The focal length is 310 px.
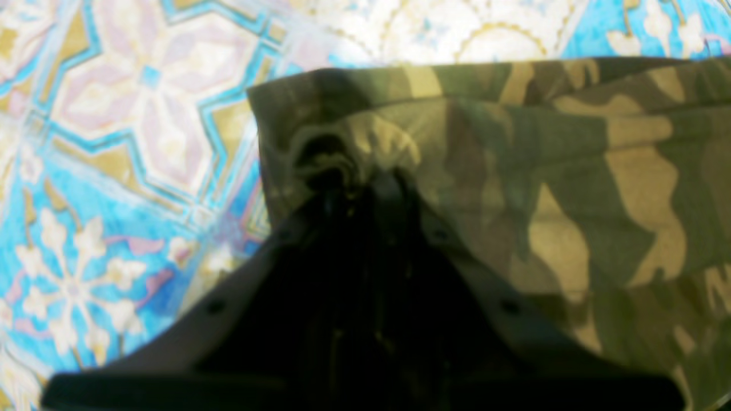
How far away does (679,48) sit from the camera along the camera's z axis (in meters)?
0.178
